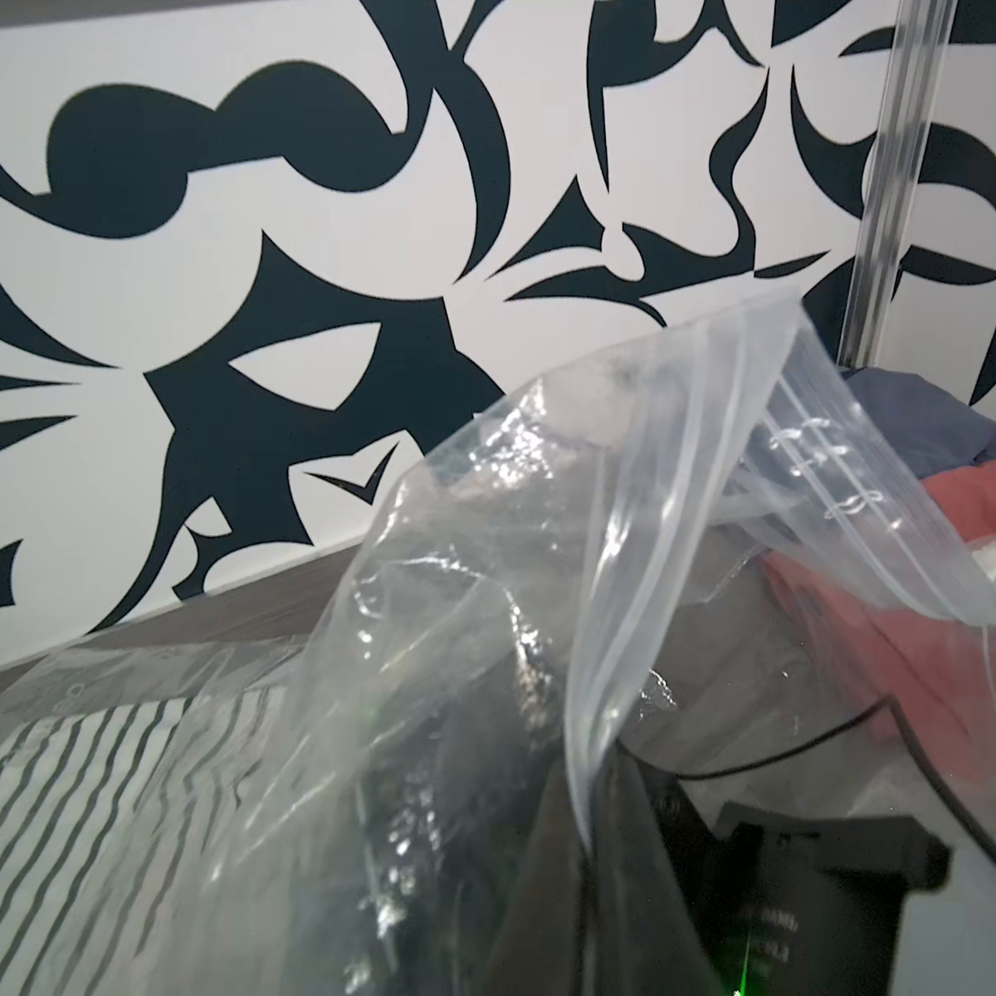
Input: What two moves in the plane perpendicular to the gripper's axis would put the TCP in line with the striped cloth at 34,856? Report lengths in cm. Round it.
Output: It's 32 cm left and 24 cm down in the gripper's frame.
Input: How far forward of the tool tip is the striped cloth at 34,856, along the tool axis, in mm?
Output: 135 mm or so.
